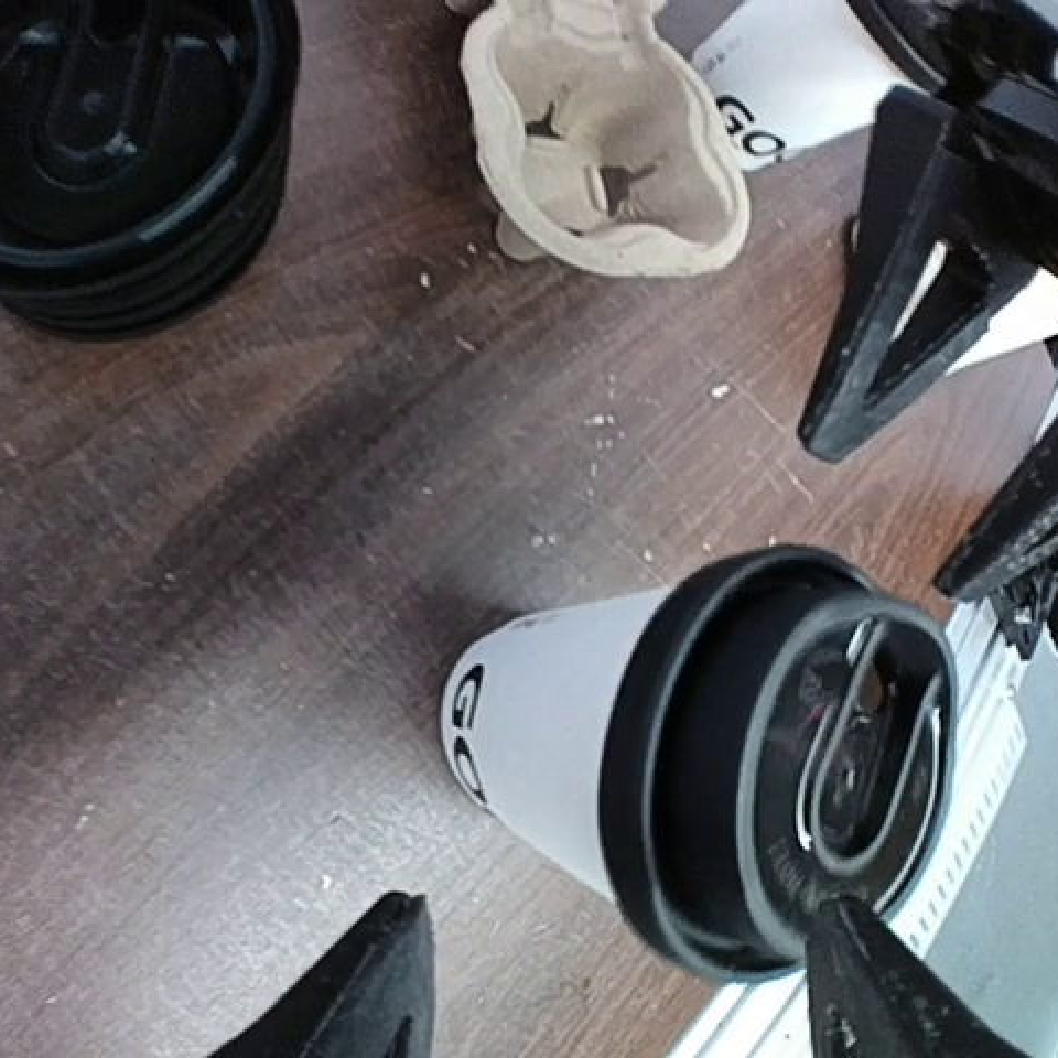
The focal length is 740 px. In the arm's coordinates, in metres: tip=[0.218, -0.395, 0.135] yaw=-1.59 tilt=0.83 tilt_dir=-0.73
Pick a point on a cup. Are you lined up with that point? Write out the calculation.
Cup: pixel (719, 748)
Where the gripper would land if it went straight down: (367, 798)
Error right in the image ≈ 0.019 m
Error up in the image ≈ 0.025 m
Image right, in the arm's axes = (cos(yaw), sin(yaw)) = (cos(-1.59), sin(-1.59)) = (-0.019, -1.000)
Image up, in the arm's axes = (-sin(yaw), cos(yaw)) = (1.000, -0.019)
Move = error right · image right + error up · image up = 0.019 · (-0.019, -1.000) + 0.025 · (1.000, -0.019) = (0.025, -0.019) m
New position = tip + move = (0.218, -0.395) + (0.025, -0.019) = (0.243, -0.414) m
Length of the move = √(0.025² + (-0.019)²) = 0.031 m
Lined up (within 0.02 m)? 0.031 ≥ 0.02, so no
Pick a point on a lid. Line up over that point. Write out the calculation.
Lid: pixel (89, 159)
Where the gripper would land if it went straight down: (367, 798)
Error right in the image ≈ -0.093 m
Error up in the image ≈ 0.134 m
Image right, in the arm's axes = (cos(yaw), sin(yaw)) = (cos(-1.59), sin(-1.59)) = (-0.019, -1.000)
Image up, in the arm's axes = (-sin(yaw), cos(yaw)) = (1.000, -0.019)
Move = error right · image right + error up · image up = -0.093 · (-0.019, -1.000) + 0.134 · (1.000, -0.019) = (0.136, 0.090) m
New position = tip + move = (0.218, -0.395) + (0.136, 0.090) = (0.354, -0.305) m
Length of the move = √(0.136² + 0.090²) = 0.163 m
Lined up before the move (within 0.02 m)? 0.163 ≥ 0.02, so no
